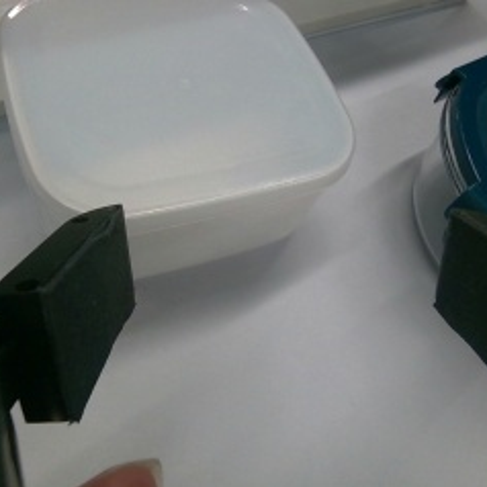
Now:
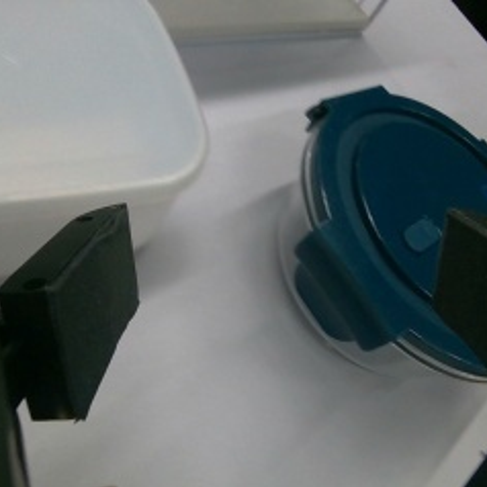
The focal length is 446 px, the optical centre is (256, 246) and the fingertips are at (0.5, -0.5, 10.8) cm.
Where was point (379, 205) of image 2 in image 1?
out of view
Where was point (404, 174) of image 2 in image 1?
out of view
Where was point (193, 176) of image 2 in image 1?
[346, 166]
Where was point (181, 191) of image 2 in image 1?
[335, 181]
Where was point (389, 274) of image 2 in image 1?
out of view
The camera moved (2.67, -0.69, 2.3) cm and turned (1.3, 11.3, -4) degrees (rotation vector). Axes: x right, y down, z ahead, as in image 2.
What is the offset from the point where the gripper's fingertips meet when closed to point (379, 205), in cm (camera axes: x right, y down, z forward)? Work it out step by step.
Same point in image 1: out of view, so can't triangulate
Depth ≈ 18.7 cm
Right of the camera = (x - centre x) * depth / focal length = (379 - 256) * 18.7 / 446 = 5.2 cm
Down from the camera = (y - centre y) * depth / focal length = (205 - 246) * 18.7 / 446 = -1.7 cm
Offset = (right, down, depth) - fingertips = (5.2, -1.7, 18.7) - (0.5, -0.5, 10.8) = (4.7, -1.2, 7.9) cm
Between the fingers? no
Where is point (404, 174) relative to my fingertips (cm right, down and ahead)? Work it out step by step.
Same point in image 1: out of view, so can't triangulate
Depth ≈ 20.6 cm
Right of the camera = (x - centre x) * depth / focal length = (404 - 256) * 20.6 / 446 = 6.8 cm
Down from the camera = (y - centre y) * depth / focal length = (174 - 246) * 20.6 / 446 = -3.3 cm
Offset = (right, down, depth) - fingertips = (6.8, -3.3, 20.6) - (0.5, -0.5, 10.8) = (6.3, -2.8, 9.8) cm
Between the fingers? no
